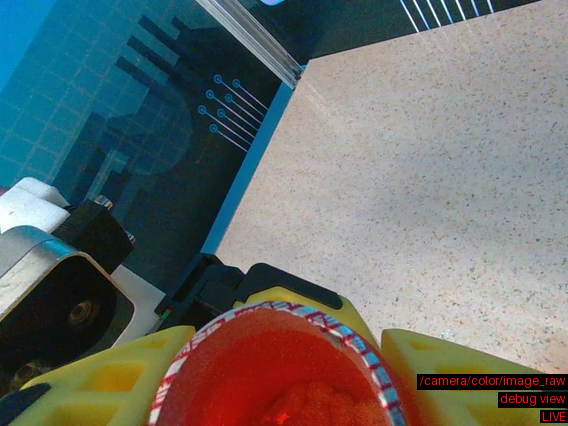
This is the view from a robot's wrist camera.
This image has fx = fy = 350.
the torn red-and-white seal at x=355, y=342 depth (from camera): 6.3 centimeters
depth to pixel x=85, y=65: 56.6 centimeters
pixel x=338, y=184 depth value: 53.2 centimeters
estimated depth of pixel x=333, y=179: 54.4 centimeters
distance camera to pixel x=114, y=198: 62.6 centimeters
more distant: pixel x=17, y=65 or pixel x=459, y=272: Pixel x=17, y=65
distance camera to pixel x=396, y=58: 55.9 centimeters
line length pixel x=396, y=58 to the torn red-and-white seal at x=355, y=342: 59.4 centimeters
